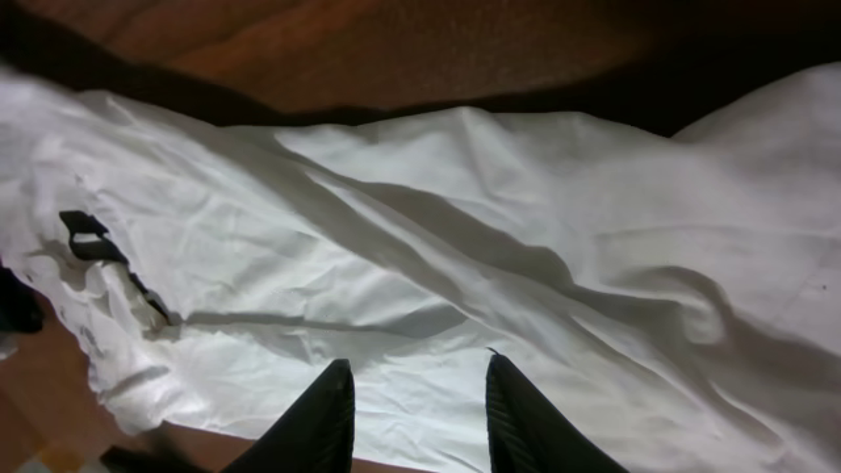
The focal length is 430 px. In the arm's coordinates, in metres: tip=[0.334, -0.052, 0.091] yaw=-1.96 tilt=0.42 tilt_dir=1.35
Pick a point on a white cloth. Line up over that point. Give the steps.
White cloth: at (614, 251)
Going straight down, the gripper lands at: (517, 213)
Gap right in the image ≈ 0.039 m
Gap up in the image ≈ -0.010 m
Image right, in the arm's axes = (cos(yaw), sin(yaw)) = (cos(-1.96), sin(-1.96)) = (-0.379, -0.925)
Image up, in the arm's axes = (-sin(yaw), cos(yaw)) = (0.925, -0.379)
Move = gap right · image right + gap up · image up = 0.039 · (-0.379, -0.925) + (-0.010) · (0.925, -0.379) = (-0.024, -0.032) m
Goal = tip + move = (0.334, -0.052) + (-0.024, -0.032) = (0.310, -0.084) m
Length of the move = √((-0.024)² + (-0.032)²) = 0.040 m
Already lined up (within 0.02 m)? 0.040 ≥ 0.02, so no
